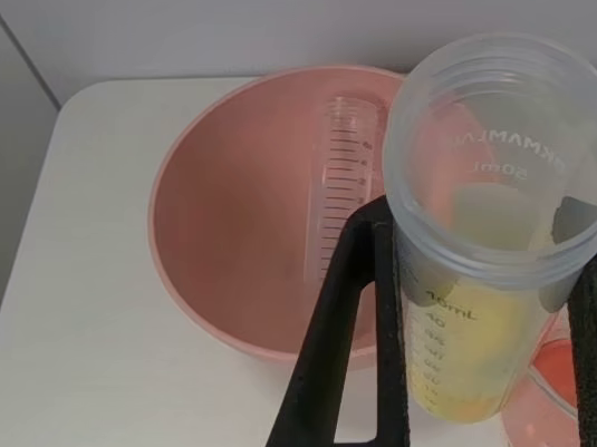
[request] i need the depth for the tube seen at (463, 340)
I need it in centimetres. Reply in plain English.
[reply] I'd say 11.8 centimetres.
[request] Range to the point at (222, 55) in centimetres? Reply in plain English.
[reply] It's roughly 44.2 centimetres from the lens.
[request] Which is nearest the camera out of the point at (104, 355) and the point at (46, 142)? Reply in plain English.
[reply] The point at (104, 355), it seems.
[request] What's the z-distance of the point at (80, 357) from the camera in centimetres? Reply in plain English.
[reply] About 37.6 centimetres from the camera.
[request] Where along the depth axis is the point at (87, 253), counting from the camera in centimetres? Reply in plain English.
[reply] I'd say 40.7 centimetres.
